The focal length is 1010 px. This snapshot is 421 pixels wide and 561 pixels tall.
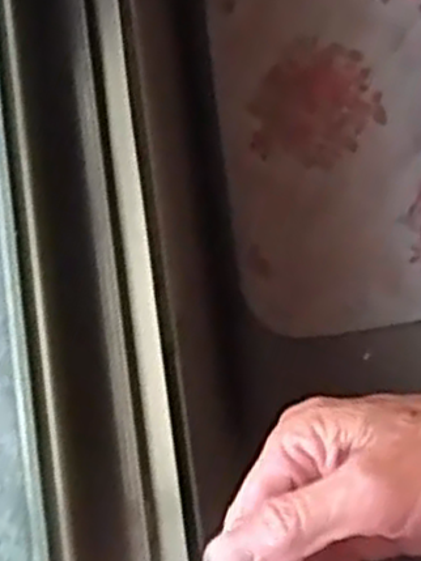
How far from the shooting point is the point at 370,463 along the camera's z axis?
318mm

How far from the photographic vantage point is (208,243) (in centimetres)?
109.1

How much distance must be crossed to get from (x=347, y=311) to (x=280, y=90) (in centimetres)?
24.2

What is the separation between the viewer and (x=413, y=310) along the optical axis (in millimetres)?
997

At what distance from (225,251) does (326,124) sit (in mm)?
173

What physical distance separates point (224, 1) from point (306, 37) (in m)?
0.106

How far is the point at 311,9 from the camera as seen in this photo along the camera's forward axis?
1044 millimetres

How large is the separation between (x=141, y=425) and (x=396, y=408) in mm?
219

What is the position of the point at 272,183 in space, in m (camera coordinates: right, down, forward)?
(0.062, -0.095, 0.999)

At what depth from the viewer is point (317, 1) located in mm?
1047

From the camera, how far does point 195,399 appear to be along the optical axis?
1086 millimetres

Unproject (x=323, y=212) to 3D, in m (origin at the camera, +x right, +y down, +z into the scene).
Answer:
(0.113, -0.068, 1.003)

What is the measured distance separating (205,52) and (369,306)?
1.095ft

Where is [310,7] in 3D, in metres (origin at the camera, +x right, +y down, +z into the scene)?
(0.104, -0.280, 1.044)

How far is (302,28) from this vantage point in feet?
3.414

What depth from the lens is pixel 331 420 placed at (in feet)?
1.119

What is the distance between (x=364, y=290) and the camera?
0.996m
